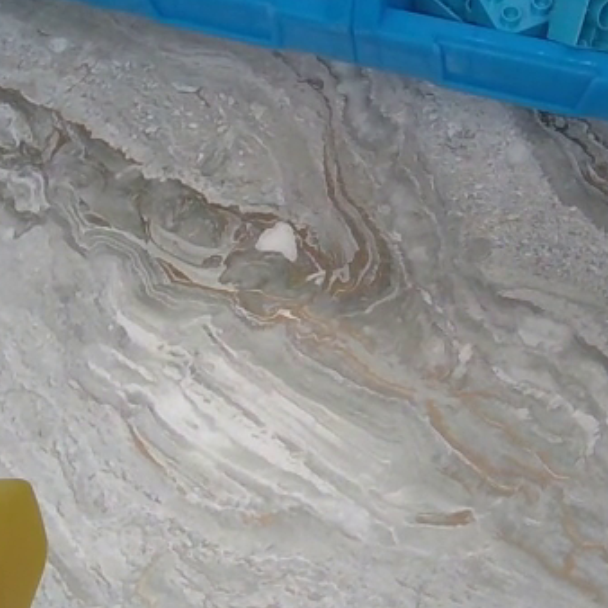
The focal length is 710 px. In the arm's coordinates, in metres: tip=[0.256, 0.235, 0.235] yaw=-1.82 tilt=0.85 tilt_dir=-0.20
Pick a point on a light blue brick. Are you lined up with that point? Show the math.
Light blue brick: pixel (594, 15)
Spot straight below the gripper: (421, 530)
Error right in the picture ≈ 0.086 m
Error up in the picture ≈ 0.205 m
Picture right, in the arm's axes = (cos(yaw), sin(yaw)) = (cos(-1.82), sin(-1.82)) = (-0.247, -0.969)
Picture up, in the arm's axes = (-sin(yaw), cos(yaw)) = (0.969, -0.247)
Move = error right × picture right + error up × picture up = 0.086 × (-0.247, -0.969) + 0.205 × (0.969, -0.247) = (0.177, -0.134) m
New position = tip + move = (0.256, 0.235) + (0.177, -0.134) = (0.433, 0.101) m
Length of the move = √(0.177² + (-0.134)²) = 0.222 m
Lined up (within 0.02 m)? 0.222 ≥ 0.02, so no
